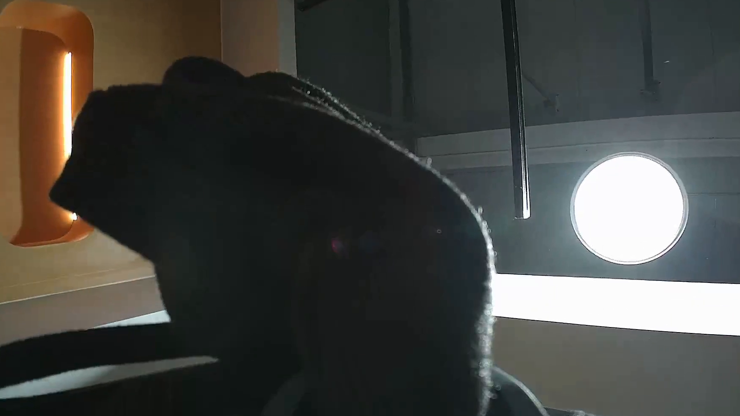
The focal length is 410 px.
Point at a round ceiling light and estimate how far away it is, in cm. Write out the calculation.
Pixel: (629, 204)
Opposite edges: (571, 208), (687, 208)
Size in pixels = 687 - 571 = 116 px
Actual size: about 43.4 cm
Depth = focal length * actual size / size in pixels = 410 * 43.4 / 116 = 153.4 cm
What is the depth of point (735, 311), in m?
0.84
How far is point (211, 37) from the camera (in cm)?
188.4
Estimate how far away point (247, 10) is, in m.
1.83
